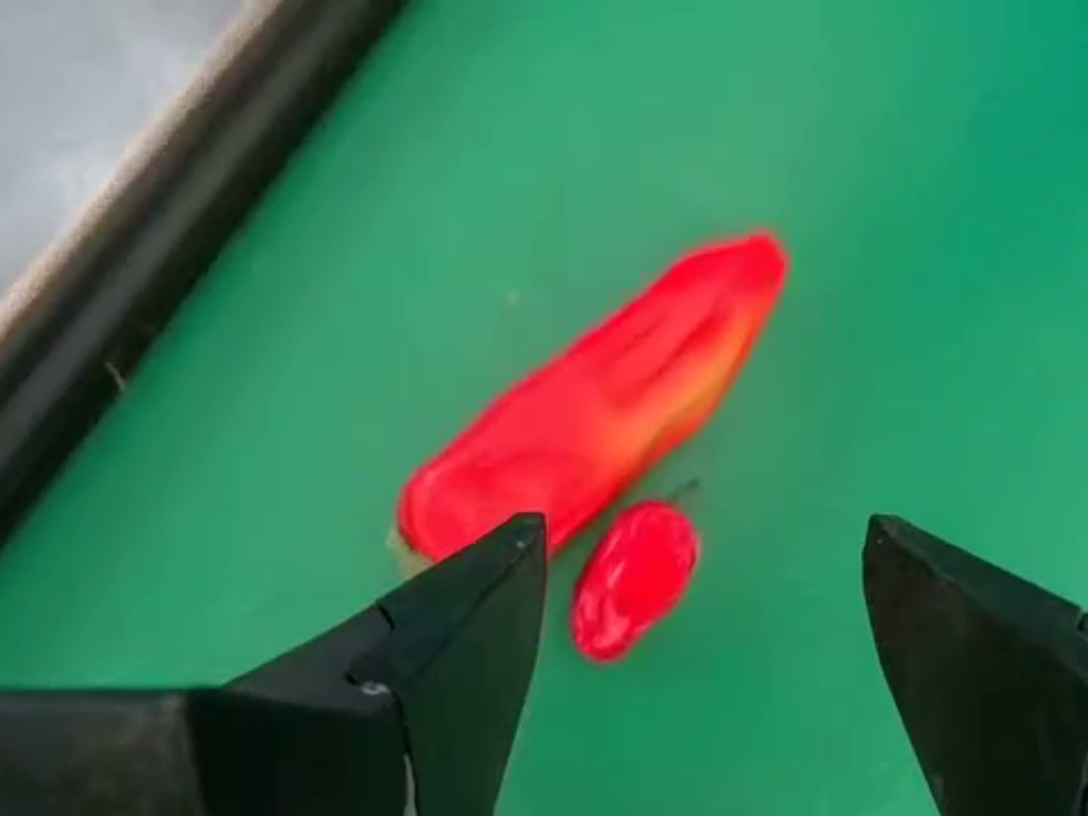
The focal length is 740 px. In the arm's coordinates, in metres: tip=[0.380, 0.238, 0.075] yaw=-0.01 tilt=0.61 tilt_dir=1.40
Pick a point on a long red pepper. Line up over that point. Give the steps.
Long red pepper: at (604, 409)
Going straight down, the gripper lands at: (669, 561)
Error right in the image ≈ -0.014 m
Error up in the image ≈ 0.030 m
Image right, in the arm's axes = (cos(yaw), sin(yaw)) = (cos(-0.01), sin(-0.01)) = (1.000, -0.010)
Image up, in the arm's axes = (-sin(yaw), cos(yaw)) = (0.010, 1.000)
Move = error right · image right + error up · image up = -0.014 · (1.000, -0.010) + 0.030 · (0.010, 1.000) = (-0.014, 0.030) m
New position = tip + move = (0.380, 0.238) + (-0.014, 0.030) = (0.366, 0.268) m
Distance to move = √((-0.014)² + 0.030²) = 0.033 m
Lined up before moving (within 0.02 m)? 0.033 ≥ 0.02, so no
